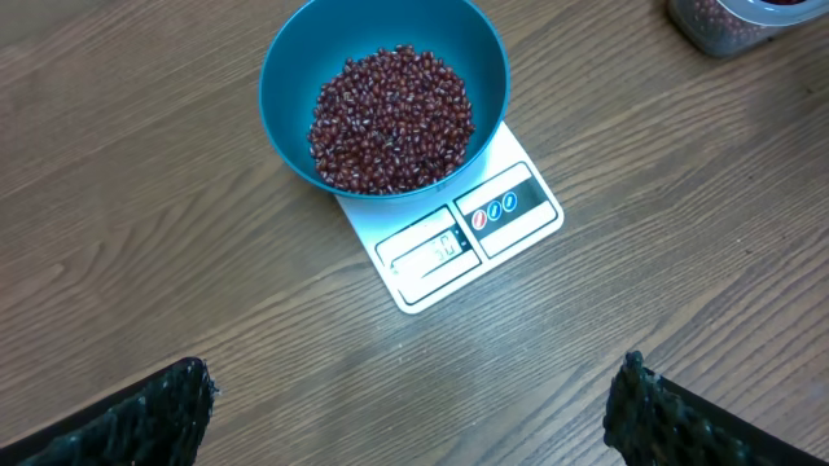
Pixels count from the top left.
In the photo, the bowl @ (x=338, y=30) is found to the left of the gripper.
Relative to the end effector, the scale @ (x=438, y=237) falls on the right.
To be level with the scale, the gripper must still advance 230 mm.
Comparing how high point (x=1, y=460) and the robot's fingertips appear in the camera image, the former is lower.
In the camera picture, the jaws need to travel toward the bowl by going up.
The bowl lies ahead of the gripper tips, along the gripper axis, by 289 mm.
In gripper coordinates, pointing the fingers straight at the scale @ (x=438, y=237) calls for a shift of 18 mm right and 78 mm down.
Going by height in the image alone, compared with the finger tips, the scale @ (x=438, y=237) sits higher.
